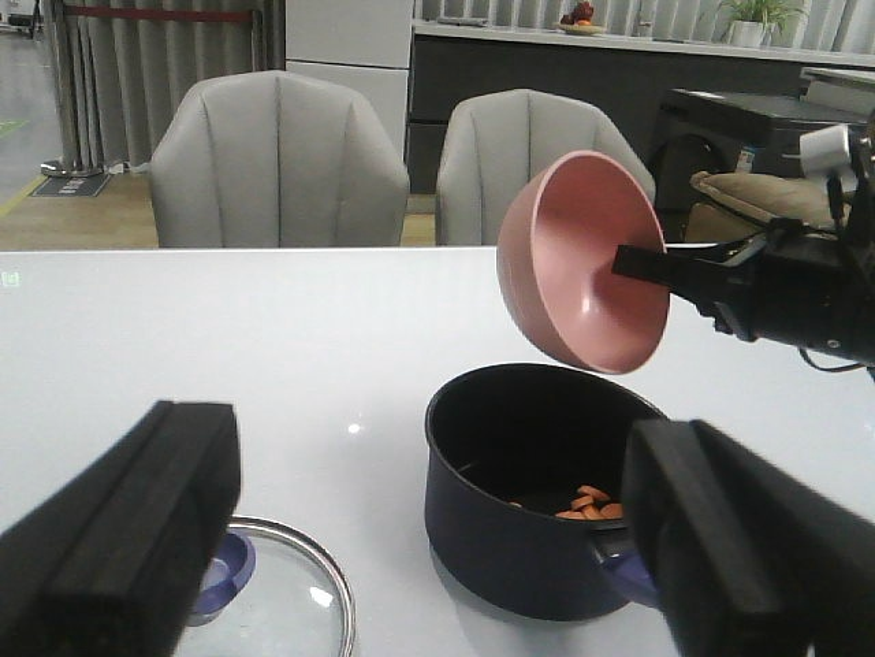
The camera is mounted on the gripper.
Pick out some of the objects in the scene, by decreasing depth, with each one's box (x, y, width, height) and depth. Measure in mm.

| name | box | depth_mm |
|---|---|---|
| beige upholstered chair | [436, 89, 219, 156] | 1394 |
| beige upholstered chair | [150, 71, 259, 177] | 1333 |
| black cooking pot | [425, 364, 238, 256] | 535 |
| orange food piece | [600, 502, 23, 17] | 479 |
| glass pot lid | [174, 516, 180, 141] | 409 |

